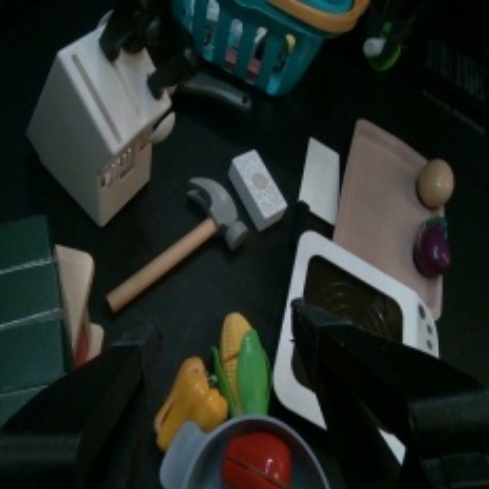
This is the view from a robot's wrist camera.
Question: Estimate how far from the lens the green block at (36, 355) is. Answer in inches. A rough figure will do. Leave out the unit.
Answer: 6

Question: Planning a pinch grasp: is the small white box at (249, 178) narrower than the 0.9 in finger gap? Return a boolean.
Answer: false

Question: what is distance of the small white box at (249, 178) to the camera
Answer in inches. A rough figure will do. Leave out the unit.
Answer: 15

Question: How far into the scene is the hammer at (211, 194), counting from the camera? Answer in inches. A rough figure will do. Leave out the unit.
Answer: 14

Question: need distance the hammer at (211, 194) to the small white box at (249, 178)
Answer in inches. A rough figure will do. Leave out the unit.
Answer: 2

